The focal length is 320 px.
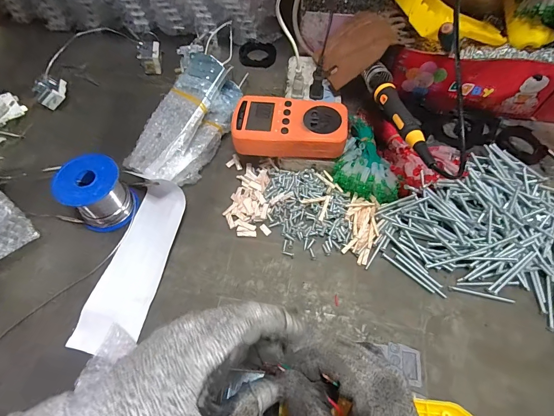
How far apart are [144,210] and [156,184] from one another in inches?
1.32

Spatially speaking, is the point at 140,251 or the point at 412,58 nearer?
the point at 140,251

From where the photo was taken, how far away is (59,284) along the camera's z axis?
328 mm

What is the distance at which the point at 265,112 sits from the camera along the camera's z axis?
1.189 feet

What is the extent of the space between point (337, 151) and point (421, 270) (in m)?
0.157

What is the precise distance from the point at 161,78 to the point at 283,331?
450 millimetres

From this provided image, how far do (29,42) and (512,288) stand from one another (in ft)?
2.522

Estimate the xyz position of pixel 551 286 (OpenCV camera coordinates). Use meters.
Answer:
(0.282, 0.081, 0.325)

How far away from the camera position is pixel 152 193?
37.8cm

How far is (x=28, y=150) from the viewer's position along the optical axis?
1.368 feet

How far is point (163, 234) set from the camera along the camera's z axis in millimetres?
348

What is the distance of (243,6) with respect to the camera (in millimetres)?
464

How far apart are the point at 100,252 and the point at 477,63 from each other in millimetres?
491

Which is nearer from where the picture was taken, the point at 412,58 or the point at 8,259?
the point at 8,259

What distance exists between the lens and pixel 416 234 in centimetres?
34.9

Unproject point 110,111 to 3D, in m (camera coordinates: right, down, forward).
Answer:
(-0.235, -0.136, 0.447)

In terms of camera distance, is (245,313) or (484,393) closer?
(245,313)

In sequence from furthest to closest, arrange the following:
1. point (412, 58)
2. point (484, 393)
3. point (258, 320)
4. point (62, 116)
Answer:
point (62, 116)
point (412, 58)
point (484, 393)
point (258, 320)

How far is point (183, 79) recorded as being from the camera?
403 millimetres

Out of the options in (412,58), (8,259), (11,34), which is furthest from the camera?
(11,34)

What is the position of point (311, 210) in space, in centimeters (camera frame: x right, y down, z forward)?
(4.1, 0.3, 37.0)

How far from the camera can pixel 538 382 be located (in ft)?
0.938

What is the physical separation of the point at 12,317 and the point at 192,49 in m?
0.371
